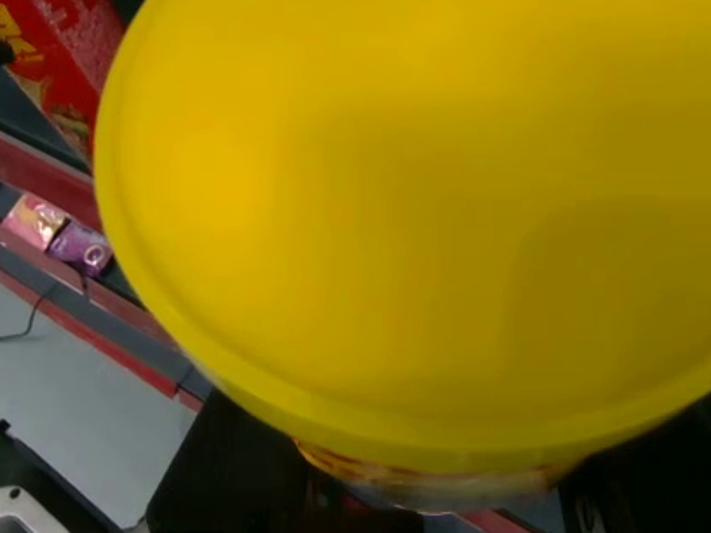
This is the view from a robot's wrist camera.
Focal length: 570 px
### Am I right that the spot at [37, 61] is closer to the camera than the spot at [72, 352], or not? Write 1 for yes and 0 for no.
1

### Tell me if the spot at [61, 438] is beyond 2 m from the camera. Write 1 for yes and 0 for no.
0

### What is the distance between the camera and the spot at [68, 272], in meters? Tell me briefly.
Looking through the camera, the spot at [68, 272] is about 0.9 m away.

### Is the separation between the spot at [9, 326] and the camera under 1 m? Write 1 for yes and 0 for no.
0

